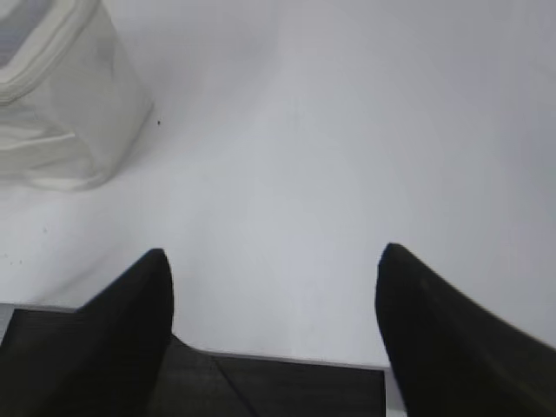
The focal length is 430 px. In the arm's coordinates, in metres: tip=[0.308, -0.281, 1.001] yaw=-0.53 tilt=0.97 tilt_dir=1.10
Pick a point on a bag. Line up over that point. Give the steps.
Bag: at (62, 104)
Going straight down, the gripper lands at: (299, 385)
Gap right in the picture ≈ -0.169 m
Gap up in the picture ≈ 0.188 m
Picture right, in the arm's axes = (cos(yaw), sin(yaw)) = (cos(-0.53), sin(-0.53)) = (0.863, -0.506)
Picture up, in the arm's axes = (-sin(yaw), cos(yaw)) = (0.506, 0.863)
Move = gap right × picture right + gap up × picture up = -0.169 × (0.863, -0.506) + 0.188 × (0.506, 0.863) = (-0.051, 0.248) m
New position = tip + move = (0.308, -0.281) + (-0.051, 0.248) = (0.257, -0.033) m
Length of the move = √((-0.051)² + 0.248²) = 0.253 m
Lined up to begin with (within 0.02 m)? 0.253 ≥ 0.02, so no
